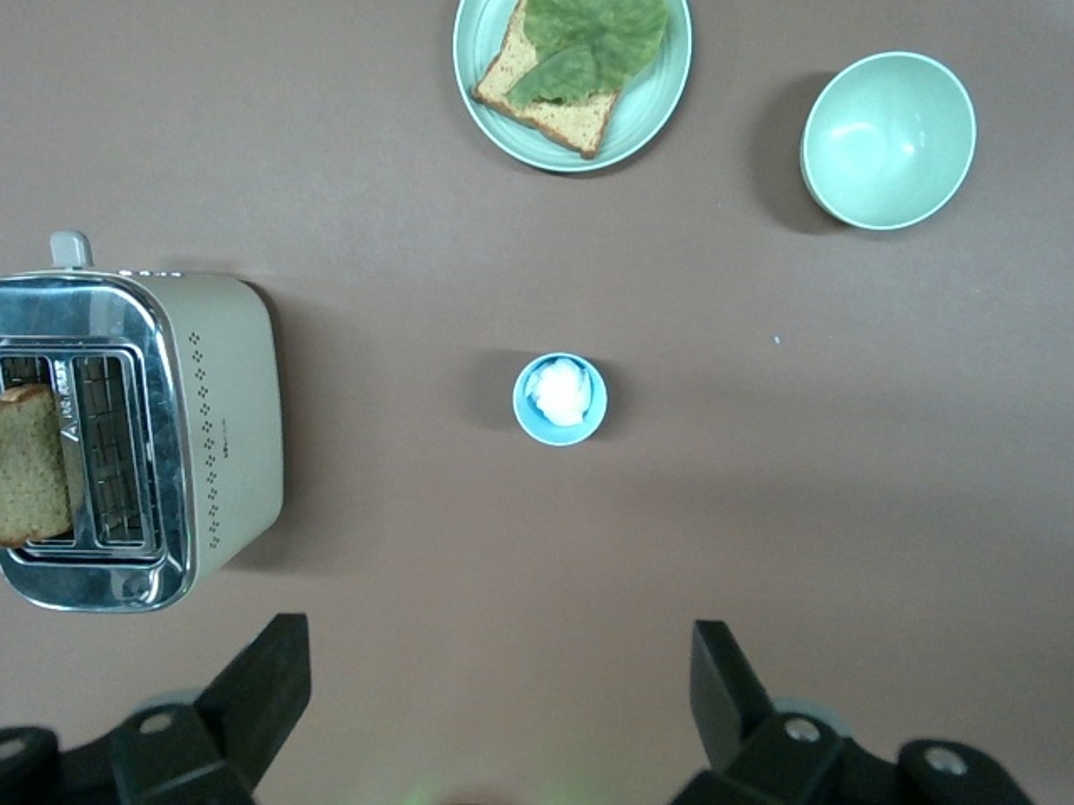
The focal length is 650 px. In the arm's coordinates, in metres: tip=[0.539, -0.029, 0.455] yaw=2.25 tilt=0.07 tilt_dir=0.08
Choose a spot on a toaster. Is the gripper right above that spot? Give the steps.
Toaster: pixel (155, 359)
Spot straight below the gripper: (550, 409)
Offset right in the image ≈ -0.267 m
Offset up in the image ≈ 0.060 m
Image right, in the arm's axes = (cos(yaw), sin(yaw)) = (cos(2.25), sin(2.25)) = (-0.628, 0.778)
Image up, in the arm's axes = (-sin(yaw), cos(yaw)) = (-0.778, -0.628)
Move = offset right * image right + offset up * image up = -0.267 * (-0.628, 0.778) + 0.060 * (-0.778, -0.628) = (0.121, -0.245) m
Target = tip + move = (0.539, -0.029) + (0.121, -0.245) = (0.660, -0.274) m
Length of the move = sqrt(0.121^2 + (-0.245)^2) = 0.273 m
Lined up (within 0.02 m)? 0.273 >= 0.02, so no
